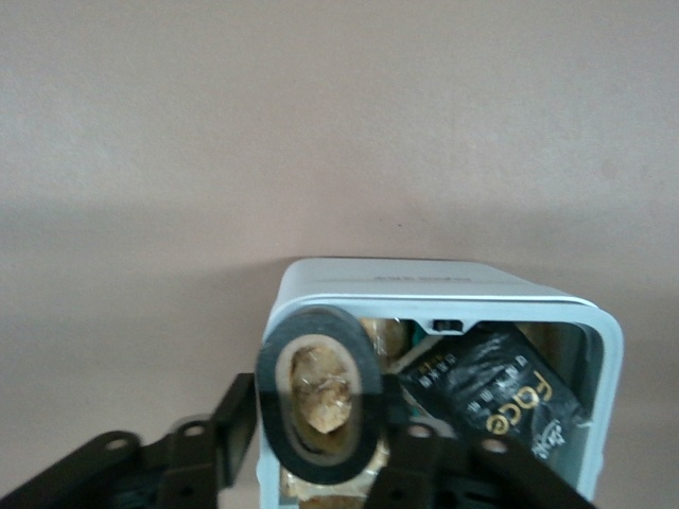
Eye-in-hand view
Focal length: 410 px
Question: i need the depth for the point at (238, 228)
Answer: Maybe 26.6cm.

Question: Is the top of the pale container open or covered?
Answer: Open

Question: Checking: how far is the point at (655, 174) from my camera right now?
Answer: About 27.9cm.

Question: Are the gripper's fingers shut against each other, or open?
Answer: Partly open, around a ring

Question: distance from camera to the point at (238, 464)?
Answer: It's roughly 13.4cm from the lens.

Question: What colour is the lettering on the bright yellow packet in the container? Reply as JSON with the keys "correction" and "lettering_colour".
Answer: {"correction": "The packet with lettering is black, not bright yellow", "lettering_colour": "gold and white"}

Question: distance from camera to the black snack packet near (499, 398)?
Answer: It's roughly 17.4cm from the lens.

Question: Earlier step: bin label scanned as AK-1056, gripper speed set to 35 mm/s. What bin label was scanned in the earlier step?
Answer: AK-1056

